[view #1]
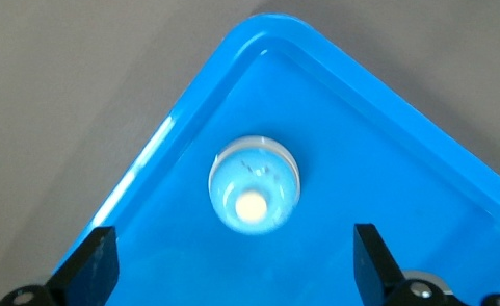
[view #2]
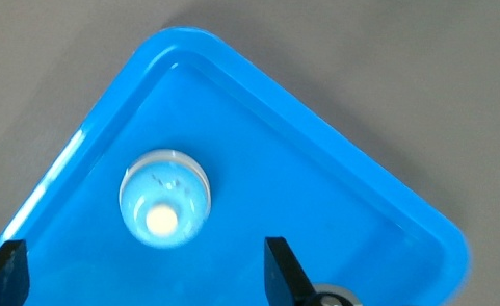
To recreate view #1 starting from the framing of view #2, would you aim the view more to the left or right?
left

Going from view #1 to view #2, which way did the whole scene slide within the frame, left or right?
left

